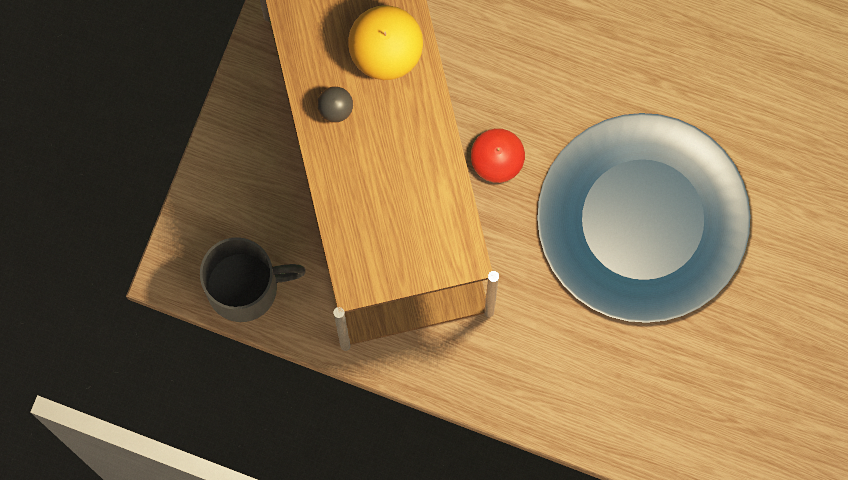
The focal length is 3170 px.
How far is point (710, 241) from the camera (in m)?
3.733
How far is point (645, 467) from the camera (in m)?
3.696
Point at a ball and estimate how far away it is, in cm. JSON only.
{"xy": [335, 104], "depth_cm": 345.3}
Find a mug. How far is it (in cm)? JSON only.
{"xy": [242, 279], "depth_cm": 373.0}
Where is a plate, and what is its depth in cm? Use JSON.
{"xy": [644, 217], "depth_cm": 374.2}
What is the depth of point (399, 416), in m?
4.554
